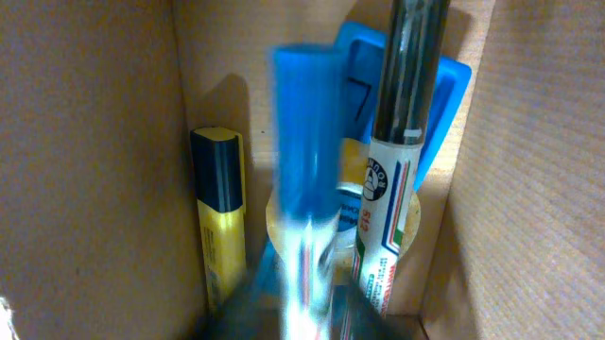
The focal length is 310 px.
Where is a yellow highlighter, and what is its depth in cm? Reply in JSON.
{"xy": [217, 144], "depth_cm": 12.9}
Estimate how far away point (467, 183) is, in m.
0.143
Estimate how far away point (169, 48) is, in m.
0.124
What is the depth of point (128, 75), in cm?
9.6
